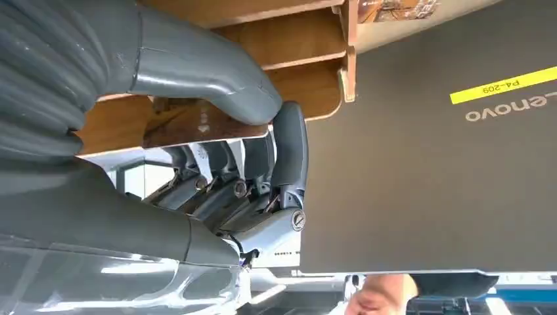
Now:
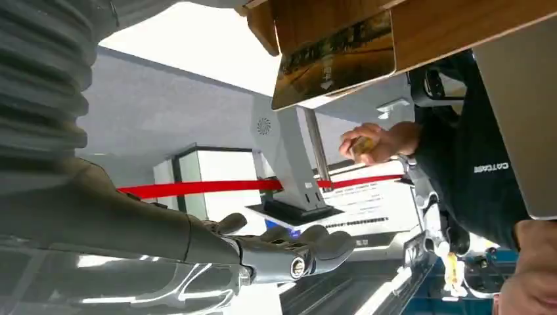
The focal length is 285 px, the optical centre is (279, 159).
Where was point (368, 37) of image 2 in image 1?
moved
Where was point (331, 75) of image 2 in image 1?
moved
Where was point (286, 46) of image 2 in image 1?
moved
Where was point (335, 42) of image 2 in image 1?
moved
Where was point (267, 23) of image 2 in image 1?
moved
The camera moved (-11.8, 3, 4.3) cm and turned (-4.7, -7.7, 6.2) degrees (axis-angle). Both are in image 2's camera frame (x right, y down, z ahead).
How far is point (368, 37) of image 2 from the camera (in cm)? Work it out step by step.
Same point in image 1: it moved, so can't triangulate
Depth by eye ≈ 11.7 cm
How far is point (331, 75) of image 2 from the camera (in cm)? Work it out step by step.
Same point in image 1: it moved, so can't triangulate
Depth by eye ≈ 11.7 cm
